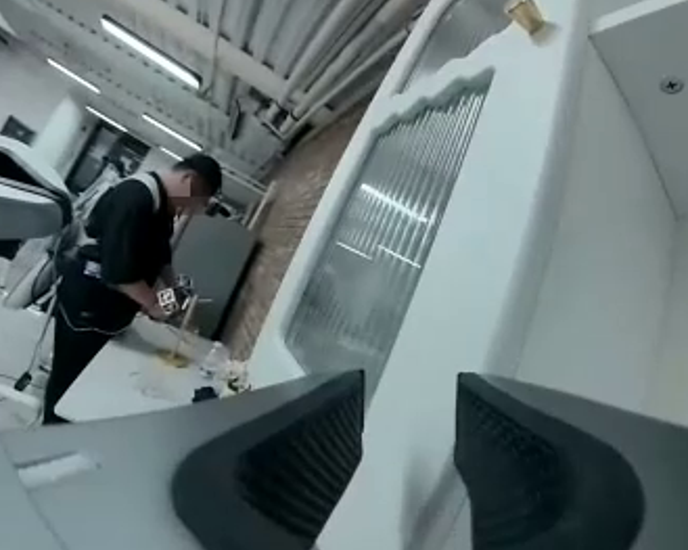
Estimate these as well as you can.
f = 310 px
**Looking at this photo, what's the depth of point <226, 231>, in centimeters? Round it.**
240 centimeters

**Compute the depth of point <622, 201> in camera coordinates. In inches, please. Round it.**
6 inches

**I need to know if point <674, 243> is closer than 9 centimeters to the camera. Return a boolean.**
False

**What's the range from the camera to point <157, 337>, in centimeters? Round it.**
173 centimeters

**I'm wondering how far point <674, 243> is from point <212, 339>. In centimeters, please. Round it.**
267 centimeters

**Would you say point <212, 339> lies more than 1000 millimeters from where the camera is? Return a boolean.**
True

